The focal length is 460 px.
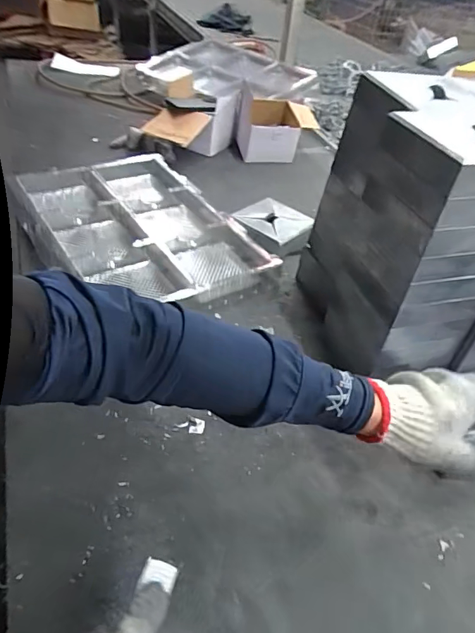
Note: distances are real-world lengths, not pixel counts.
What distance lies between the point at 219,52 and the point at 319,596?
60.10 inches

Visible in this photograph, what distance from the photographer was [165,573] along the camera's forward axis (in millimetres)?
366

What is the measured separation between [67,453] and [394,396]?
36.9 cm

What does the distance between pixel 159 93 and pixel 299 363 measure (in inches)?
49.53

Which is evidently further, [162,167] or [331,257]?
[162,167]

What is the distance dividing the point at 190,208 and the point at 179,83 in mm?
617

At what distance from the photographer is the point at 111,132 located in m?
1.16

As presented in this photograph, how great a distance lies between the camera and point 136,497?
502mm

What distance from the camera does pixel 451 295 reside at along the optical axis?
1.791ft

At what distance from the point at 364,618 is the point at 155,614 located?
0.21m

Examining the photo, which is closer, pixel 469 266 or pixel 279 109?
pixel 469 266

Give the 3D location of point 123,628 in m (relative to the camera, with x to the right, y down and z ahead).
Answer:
(-0.079, 0.217, 0.321)

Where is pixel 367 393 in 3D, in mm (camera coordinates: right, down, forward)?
(118, 69, 418)

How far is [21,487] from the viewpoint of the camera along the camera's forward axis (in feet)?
1.64

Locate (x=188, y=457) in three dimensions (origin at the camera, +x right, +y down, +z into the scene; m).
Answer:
(-0.058, 0.167, 0.547)

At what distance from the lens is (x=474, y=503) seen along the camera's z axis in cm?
54.1

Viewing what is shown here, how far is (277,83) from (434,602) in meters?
1.30

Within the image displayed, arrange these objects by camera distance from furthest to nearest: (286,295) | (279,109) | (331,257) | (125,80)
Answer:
1. (125,80)
2. (279,109)
3. (286,295)
4. (331,257)

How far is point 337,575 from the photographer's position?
460mm

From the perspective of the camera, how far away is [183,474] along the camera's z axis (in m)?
0.53

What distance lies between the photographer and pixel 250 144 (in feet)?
3.79

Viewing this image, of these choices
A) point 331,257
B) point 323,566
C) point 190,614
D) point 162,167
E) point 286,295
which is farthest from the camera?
point 162,167

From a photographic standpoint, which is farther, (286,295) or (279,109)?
(279,109)
